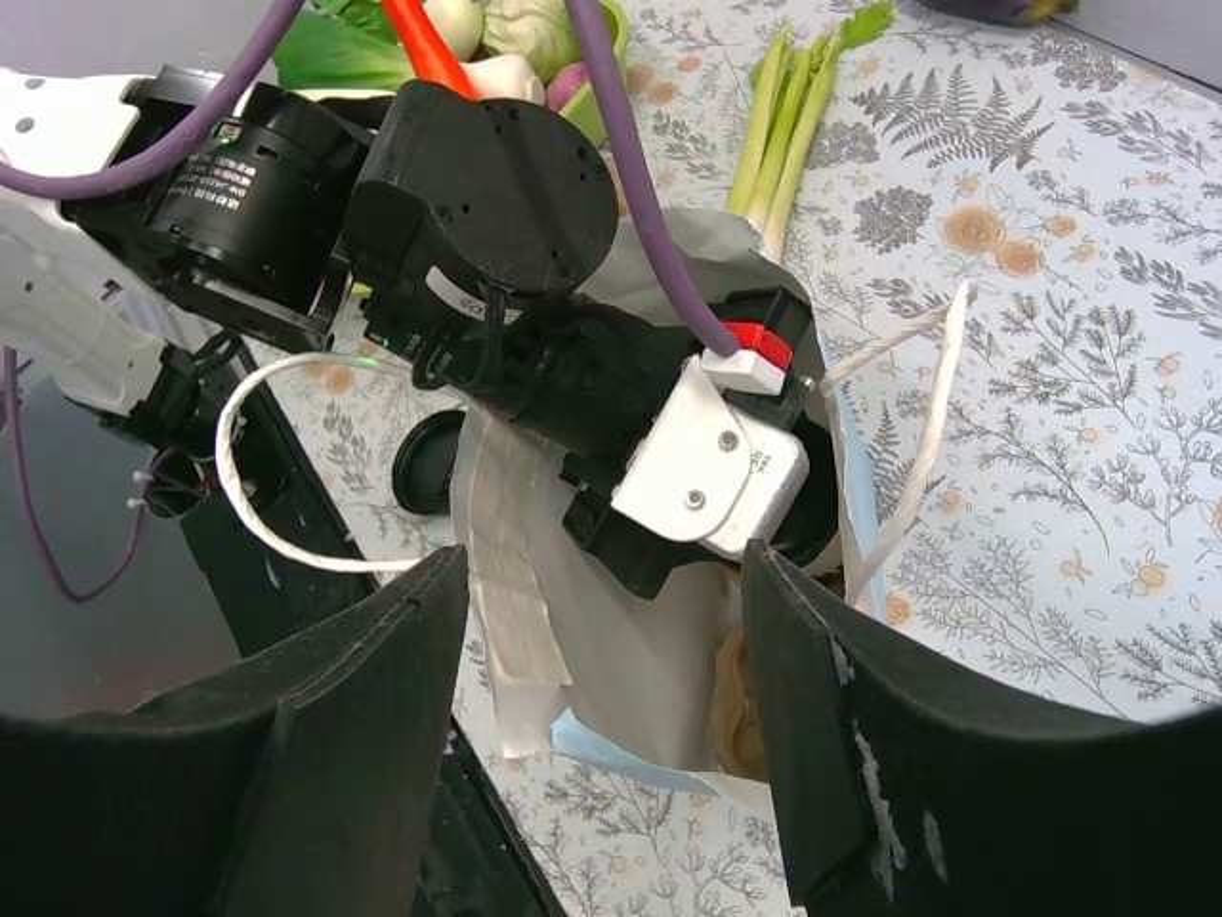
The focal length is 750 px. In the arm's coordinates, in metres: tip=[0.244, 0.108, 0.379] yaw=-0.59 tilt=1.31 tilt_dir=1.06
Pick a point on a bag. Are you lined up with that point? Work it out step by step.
Bag: at (558, 612)
Going straight down, the gripper lands at: (785, 726)
Gap right in the picture ≈ -0.069 m
Gap up in the picture ≈ 0.029 m
Picture right, in the arm's axes = (cos(yaw), sin(yaw)) = (cos(-0.59), sin(-0.59)) = (0.831, -0.556)
Picture up, in the arm's axes = (-sin(yaw), cos(yaw)) = (0.556, 0.831)
Move = gap right * picture right + gap up * picture up = -0.069 * (0.831, -0.556) + 0.029 * (0.556, 0.831) = (-0.041, 0.062) m
New position = tip + move = (0.244, 0.108) + (-0.041, 0.062) = (0.203, 0.170) m
Distance to move = sqrt((-0.041)^2 + 0.062^2) = 0.074 m
Lined up (within 0.02 m)? 0.074 >= 0.02, so no
